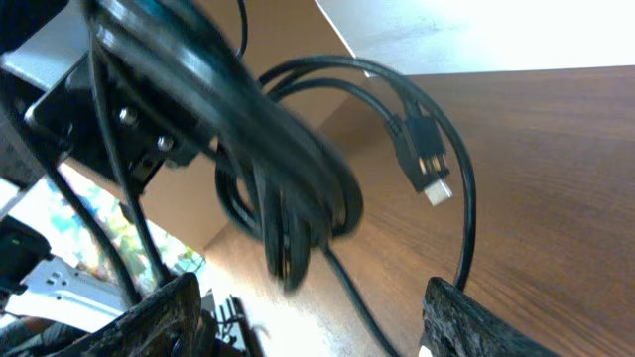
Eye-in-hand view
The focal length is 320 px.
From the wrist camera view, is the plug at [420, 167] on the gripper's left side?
no

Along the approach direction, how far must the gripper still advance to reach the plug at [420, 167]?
2.7 in

